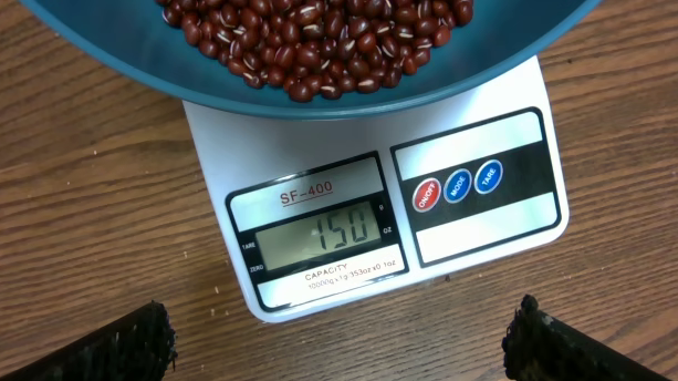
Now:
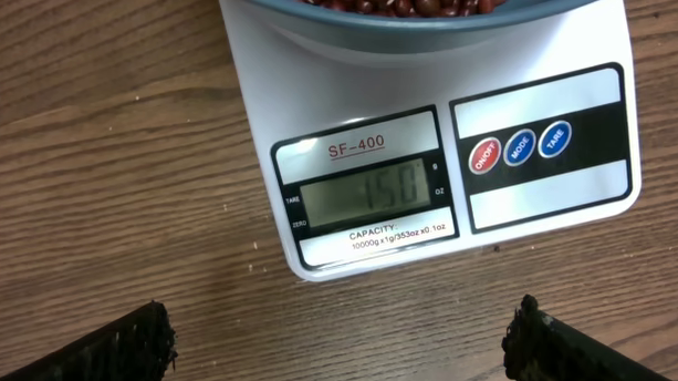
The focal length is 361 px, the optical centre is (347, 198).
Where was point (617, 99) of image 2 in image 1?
[540, 138]
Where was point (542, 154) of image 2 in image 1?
[478, 191]
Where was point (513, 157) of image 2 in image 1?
[453, 195]
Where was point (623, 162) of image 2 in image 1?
[550, 194]
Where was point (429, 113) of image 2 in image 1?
[372, 159]
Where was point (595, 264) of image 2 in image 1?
[538, 287]
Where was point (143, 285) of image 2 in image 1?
hidden
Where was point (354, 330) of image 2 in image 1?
[317, 367]
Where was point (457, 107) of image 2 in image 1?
[397, 152]
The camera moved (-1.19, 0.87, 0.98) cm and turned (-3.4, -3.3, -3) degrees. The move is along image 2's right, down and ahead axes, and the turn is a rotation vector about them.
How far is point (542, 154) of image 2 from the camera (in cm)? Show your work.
In image 1: (478, 191)
Lens distortion: small
Corrected for the turn = (478, 191) rotated by (3.4, 3.3, 3) degrees = (503, 177)
Disparity in x = 503 - 542 = -39 px
Pixels from centre = 503 - 347 = 156 px
Depth = (focal length * move right - pixels from centre * move ahead) / disparity = (361 * (-1.19) - 156 * 0.98) / (-39) = (-429.59 - 152.88) / (-39) = -582.47 / (-39) = 14.9 cm
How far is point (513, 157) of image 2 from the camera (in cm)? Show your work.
In image 1: (453, 195)
Lens distortion: small
Corrected for the turn = (453, 195) rotated by (3.4, 3.3, 3) degrees = (477, 180)
Disparity in x = 477 - 513 = -36 px
Pixels from centre = 477 - 347 = 130 px
Depth = (focal length * move right - pixels from centre * move ahead) / disparity = (361 * (-1.19) - 130 * 0.98) / (-36) = (-429.59 - 127.4) / (-36) = -556.99 / (-36) = 15.5 cm
